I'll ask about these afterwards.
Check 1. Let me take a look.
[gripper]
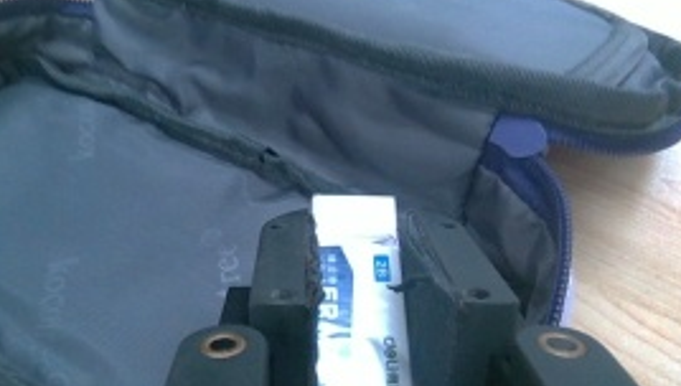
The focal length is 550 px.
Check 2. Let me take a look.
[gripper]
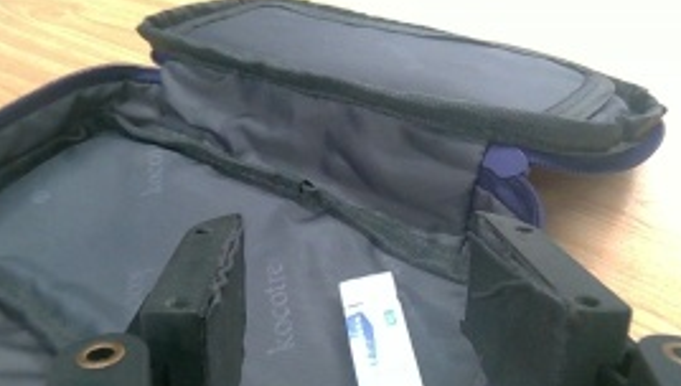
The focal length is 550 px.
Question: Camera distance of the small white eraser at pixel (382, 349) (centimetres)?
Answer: 15.4

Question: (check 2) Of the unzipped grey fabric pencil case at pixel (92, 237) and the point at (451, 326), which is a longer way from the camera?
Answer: unzipped grey fabric pencil case at pixel (92, 237)

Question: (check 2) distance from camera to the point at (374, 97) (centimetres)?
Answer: 19.5

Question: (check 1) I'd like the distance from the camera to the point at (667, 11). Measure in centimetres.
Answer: 22.9

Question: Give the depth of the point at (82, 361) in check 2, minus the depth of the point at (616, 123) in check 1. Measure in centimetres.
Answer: -6.9

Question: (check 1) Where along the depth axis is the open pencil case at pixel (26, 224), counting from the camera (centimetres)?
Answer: 16.1

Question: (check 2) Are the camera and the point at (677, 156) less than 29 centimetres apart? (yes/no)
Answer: Yes

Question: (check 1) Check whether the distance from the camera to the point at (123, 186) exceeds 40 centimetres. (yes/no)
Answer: No

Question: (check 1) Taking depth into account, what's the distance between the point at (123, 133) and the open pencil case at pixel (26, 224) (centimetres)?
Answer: 4.3

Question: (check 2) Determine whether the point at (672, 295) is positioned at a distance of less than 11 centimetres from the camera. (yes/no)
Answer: No

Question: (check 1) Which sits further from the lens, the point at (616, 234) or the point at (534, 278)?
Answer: point at (616, 234)

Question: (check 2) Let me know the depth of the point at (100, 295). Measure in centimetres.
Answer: 18.3

